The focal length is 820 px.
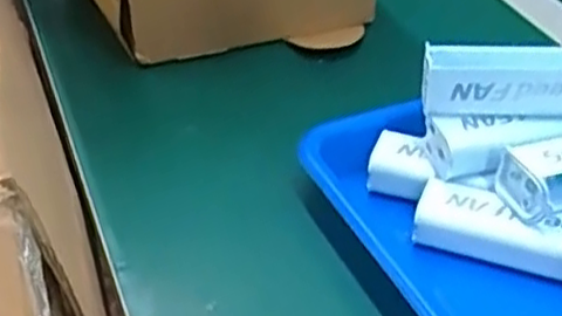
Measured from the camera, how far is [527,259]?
398 millimetres

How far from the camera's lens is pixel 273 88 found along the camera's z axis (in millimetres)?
542

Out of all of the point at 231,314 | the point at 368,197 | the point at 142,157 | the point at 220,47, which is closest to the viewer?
the point at 231,314

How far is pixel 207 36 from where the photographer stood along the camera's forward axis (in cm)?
55.8

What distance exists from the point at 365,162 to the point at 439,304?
0.283ft

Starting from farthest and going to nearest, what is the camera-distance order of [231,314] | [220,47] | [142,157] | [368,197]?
[220,47] → [142,157] → [368,197] → [231,314]

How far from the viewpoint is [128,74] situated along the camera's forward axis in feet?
1.814

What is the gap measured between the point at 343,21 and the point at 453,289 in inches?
9.47

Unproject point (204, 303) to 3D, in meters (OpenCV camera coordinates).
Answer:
(-0.037, 0.071, 0.397)

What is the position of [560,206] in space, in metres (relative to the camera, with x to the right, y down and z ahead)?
(0.137, 0.024, 0.399)

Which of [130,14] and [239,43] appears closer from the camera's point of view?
[130,14]

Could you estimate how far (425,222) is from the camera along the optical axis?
1.336 feet

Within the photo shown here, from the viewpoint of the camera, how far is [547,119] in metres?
0.421

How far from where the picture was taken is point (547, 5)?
0.646 metres

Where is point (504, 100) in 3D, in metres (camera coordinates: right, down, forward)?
(0.113, -0.029, 0.416)

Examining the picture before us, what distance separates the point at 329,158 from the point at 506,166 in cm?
9.5

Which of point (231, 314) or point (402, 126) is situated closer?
point (231, 314)

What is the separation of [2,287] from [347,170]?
206mm

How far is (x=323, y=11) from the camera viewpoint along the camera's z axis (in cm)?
57.8

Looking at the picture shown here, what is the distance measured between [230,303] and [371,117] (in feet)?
0.451

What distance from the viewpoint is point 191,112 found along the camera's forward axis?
0.524m

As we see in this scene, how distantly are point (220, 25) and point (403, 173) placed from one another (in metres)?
0.183

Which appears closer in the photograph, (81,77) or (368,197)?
(368,197)
